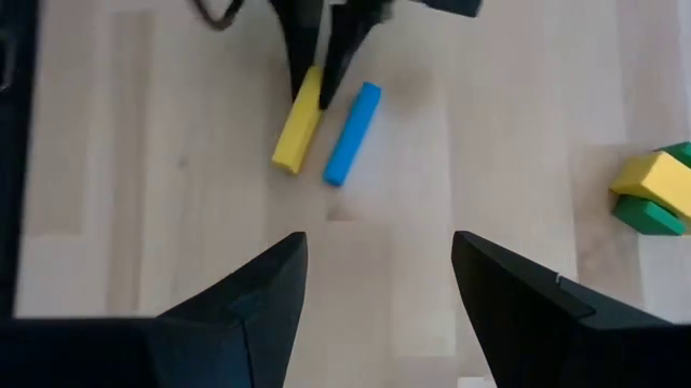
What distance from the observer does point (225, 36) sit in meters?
0.280

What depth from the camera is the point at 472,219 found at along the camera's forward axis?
0.869ft

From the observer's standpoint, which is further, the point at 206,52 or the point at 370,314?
the point at 206,52

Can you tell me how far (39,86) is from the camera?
27.6cm

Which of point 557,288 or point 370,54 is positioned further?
point 370,54

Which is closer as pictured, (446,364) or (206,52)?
(446,364)

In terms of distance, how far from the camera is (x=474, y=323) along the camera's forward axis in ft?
0.303

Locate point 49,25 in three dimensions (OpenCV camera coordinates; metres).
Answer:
(-0.238, -0.138, 0.281)

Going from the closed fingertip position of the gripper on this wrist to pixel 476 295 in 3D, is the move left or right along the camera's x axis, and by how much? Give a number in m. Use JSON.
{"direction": "right", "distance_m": 0.024}

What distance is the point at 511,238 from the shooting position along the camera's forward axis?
0.263 m

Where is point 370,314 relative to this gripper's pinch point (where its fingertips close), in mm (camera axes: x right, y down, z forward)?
(10, 69, 148)

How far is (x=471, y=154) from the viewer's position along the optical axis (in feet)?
0.886

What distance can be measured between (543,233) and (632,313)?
9.03 inches

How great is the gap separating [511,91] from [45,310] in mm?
394

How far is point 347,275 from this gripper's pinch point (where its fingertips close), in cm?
15.7

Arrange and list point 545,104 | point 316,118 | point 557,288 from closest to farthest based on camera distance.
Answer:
point 557,288
point 316,118
point 545,104

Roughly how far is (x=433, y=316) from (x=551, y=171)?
5.65 inches

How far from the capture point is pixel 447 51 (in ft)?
0.915

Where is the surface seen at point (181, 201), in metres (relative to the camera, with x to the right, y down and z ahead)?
(-0.123, 0.004, 0.266)

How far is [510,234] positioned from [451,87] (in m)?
0.122

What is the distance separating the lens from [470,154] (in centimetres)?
27.0

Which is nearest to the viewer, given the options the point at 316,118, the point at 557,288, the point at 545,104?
the point at 557,288

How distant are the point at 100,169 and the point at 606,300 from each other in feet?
1.035

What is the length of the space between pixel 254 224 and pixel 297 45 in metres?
0.131

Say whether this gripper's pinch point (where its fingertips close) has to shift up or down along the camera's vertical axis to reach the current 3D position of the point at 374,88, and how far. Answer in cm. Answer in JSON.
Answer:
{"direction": "up", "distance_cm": 9.6}

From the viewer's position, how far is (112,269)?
10.28 inches

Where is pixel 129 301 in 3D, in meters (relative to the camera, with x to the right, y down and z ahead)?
(-0.160, 0.079, 0.259)
